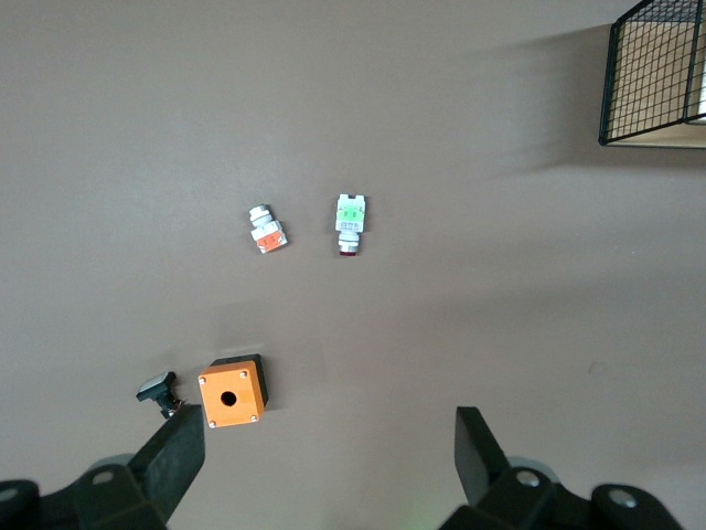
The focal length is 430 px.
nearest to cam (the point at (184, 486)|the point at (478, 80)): the point at (184, 486)
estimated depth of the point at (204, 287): 623mm
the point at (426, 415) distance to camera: 646mm
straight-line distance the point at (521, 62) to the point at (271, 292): 468mm
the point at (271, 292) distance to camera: 623mm
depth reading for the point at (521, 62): 573mm
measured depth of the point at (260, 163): 597mm
